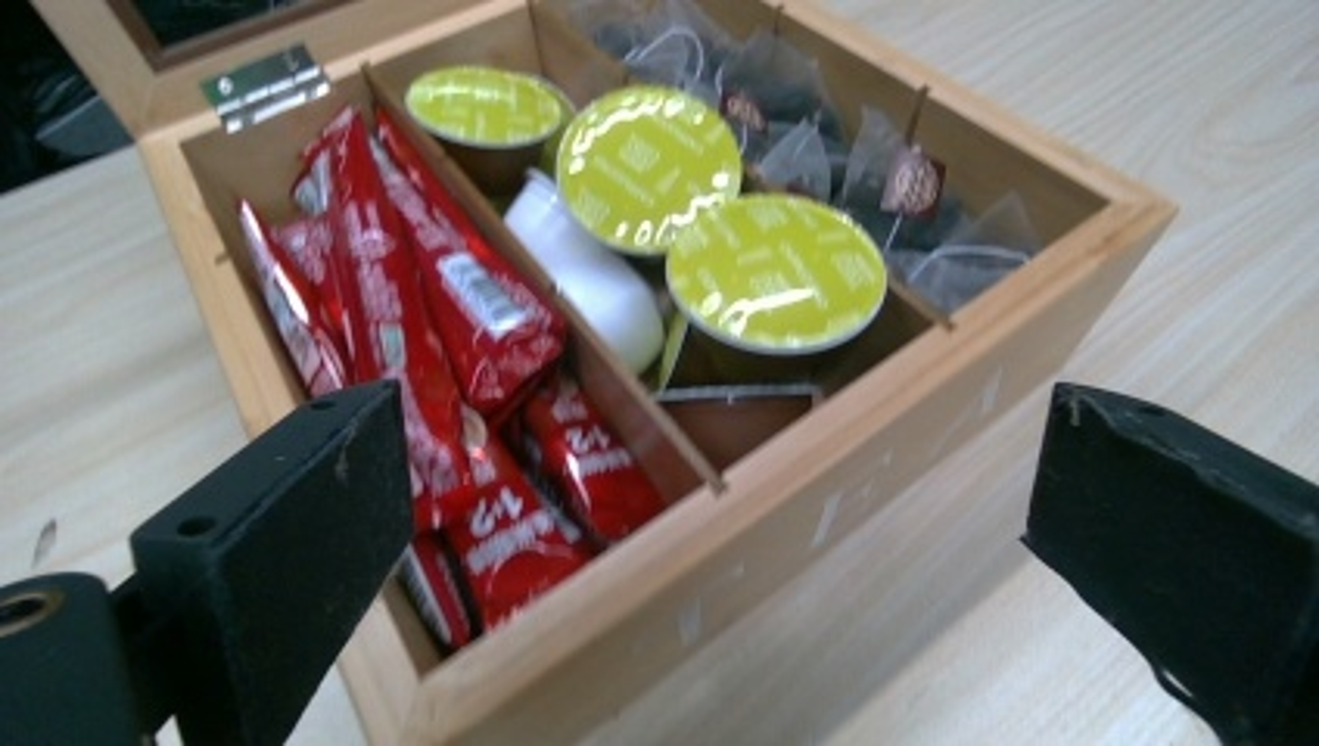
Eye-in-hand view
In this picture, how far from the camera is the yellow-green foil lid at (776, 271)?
0.166 m

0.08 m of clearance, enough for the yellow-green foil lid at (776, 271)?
Yes

